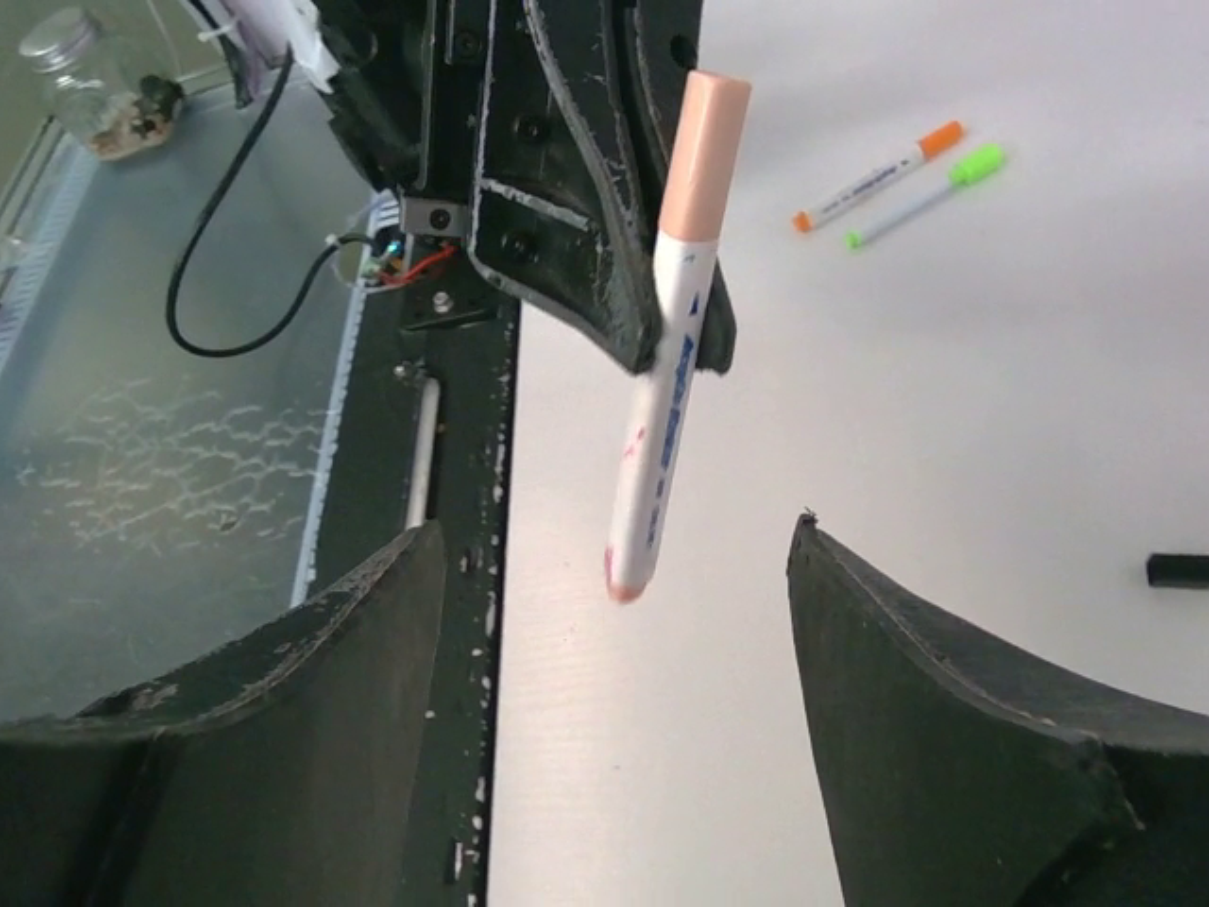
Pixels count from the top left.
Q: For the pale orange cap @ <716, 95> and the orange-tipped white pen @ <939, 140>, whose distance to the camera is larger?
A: Probably the orange-tipped white pen.
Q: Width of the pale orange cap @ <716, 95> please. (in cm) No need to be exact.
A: Something like 1 cm.
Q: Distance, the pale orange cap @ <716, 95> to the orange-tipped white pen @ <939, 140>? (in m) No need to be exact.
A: I get 0.42 m.
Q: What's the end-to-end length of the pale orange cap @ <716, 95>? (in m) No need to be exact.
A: About 0.03 m.
